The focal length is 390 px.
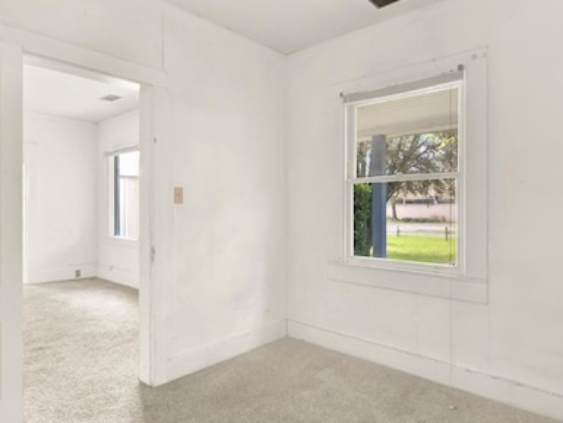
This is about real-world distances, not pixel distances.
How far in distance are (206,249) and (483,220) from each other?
2.06m

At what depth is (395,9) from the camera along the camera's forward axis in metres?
2.94

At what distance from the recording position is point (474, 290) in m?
2.72

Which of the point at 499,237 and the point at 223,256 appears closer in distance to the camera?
the point at 499,237

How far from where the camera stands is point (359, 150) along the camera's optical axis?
11.2ft

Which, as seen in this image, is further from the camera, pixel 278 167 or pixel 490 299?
pixel 278 167

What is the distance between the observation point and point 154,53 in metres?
2.78

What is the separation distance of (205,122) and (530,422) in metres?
2.99

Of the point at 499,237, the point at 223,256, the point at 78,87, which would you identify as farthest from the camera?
the point at 78,87

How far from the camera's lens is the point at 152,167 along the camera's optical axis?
279 centimetres

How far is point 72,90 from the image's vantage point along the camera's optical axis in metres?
5.05

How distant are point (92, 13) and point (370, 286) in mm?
2811

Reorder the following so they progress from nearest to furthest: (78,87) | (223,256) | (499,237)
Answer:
(499,237), (223,256), (78,87)

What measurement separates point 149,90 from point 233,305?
6.10ft

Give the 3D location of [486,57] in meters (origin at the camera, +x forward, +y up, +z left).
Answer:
(2.66, 1.04, -1.38)

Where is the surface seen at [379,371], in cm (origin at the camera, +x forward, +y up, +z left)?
(306, -124, -76)

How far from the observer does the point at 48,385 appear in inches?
108

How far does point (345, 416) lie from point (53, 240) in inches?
235

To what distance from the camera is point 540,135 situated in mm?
2479

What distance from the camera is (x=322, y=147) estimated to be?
11.7ft

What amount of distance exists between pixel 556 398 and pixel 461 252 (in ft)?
3.31

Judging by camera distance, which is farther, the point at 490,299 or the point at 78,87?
the point at 78,87

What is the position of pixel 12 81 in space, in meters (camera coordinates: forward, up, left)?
(2.03, 0.69, 1.43)
